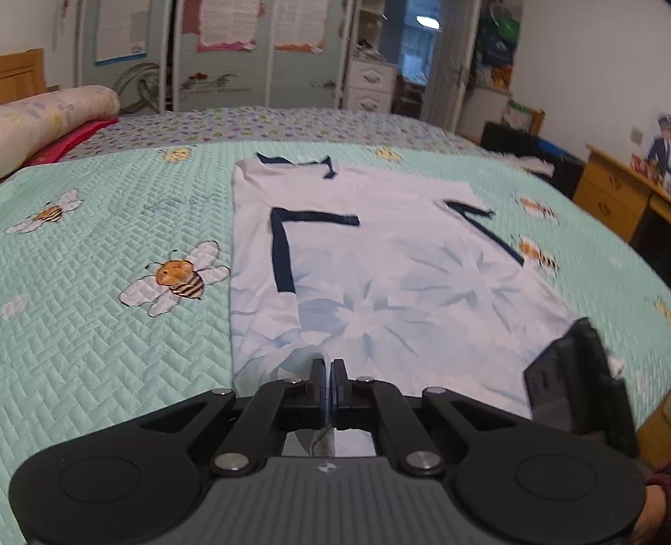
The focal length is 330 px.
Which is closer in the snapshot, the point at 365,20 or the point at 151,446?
the point at 151,446

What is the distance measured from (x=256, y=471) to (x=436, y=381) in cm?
25.1

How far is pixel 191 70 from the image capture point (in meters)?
1.848

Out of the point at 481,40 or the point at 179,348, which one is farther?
the point at 481,40

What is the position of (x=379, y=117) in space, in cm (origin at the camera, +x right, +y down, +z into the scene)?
(21.9, -76.7, 146.7)

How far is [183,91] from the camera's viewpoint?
75.78 inches

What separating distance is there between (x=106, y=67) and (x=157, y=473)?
2727mm

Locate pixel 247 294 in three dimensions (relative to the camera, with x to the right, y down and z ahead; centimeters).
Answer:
(-9.5, 2.4, 34.3)

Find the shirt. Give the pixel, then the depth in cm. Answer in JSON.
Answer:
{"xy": [398, 288], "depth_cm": 38.1}

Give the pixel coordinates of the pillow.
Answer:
(35,122)

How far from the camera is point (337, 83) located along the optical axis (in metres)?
2.263

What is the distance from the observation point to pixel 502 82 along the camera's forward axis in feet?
7.445

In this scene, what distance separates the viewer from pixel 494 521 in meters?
0.039

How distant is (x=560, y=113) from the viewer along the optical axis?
5.845 ft

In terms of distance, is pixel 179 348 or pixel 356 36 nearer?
pixel 179 348

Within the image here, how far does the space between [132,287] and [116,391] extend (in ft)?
0.480

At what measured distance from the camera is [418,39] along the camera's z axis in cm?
418.0

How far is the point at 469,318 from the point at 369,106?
250.4cm

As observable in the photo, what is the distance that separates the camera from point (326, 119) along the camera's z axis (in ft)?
4.165
